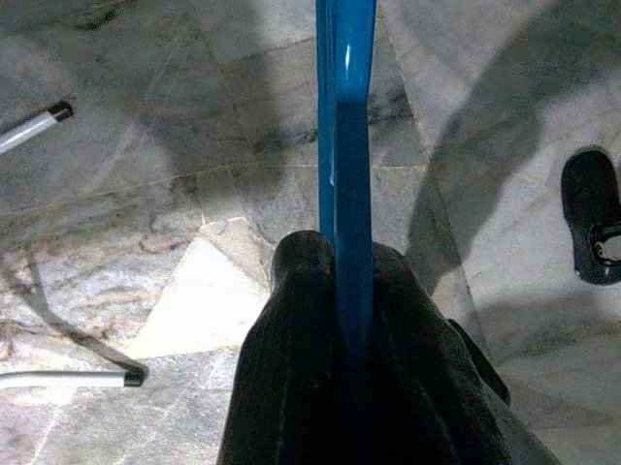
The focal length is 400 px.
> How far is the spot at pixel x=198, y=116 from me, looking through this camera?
about 65.4 cm
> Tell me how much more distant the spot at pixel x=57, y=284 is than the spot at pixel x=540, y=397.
about 9.6 cm
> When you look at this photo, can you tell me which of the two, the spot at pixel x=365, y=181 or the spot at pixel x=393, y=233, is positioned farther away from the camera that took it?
the spot at pixel x=393, y=233
